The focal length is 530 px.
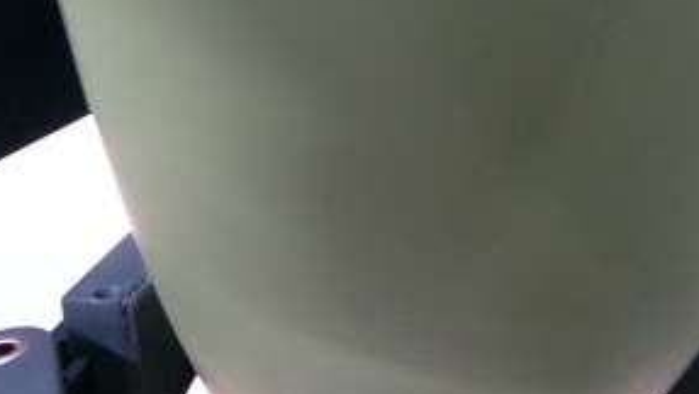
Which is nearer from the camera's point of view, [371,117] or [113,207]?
[371,117]

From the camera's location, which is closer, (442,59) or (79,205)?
(442,59)

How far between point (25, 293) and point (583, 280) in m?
0.360

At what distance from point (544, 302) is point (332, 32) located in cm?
3.1

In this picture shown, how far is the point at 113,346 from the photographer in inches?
2.74

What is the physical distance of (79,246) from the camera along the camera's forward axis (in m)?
0.355

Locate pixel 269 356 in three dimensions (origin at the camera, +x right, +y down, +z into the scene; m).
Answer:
(-0.009, 0.018, 0.061)

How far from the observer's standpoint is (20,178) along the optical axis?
413 mm

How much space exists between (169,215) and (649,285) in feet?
0.156

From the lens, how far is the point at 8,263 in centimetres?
34.6

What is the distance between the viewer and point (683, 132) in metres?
0.040

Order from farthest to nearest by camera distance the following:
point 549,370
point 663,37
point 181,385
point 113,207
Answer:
point 113,207
point 181,385
point 549,370
point 663,37

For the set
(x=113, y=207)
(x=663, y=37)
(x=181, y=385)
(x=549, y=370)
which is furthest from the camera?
(x=113, y=207)

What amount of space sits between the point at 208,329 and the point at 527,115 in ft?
0.147

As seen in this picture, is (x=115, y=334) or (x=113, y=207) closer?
(x=115, y=334)

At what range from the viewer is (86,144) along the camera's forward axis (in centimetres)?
44.0

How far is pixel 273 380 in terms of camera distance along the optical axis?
6.3 centimetres

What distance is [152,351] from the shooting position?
0.241ft

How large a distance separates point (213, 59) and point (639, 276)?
4.2 centimetres

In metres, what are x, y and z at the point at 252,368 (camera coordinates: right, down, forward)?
(-0.012, 0.021, 0.064)

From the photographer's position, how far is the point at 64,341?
7.0 centimetres

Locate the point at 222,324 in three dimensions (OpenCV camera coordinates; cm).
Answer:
(-1.4, 1.5, 6.1)

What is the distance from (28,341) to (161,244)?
2.4 centimetres
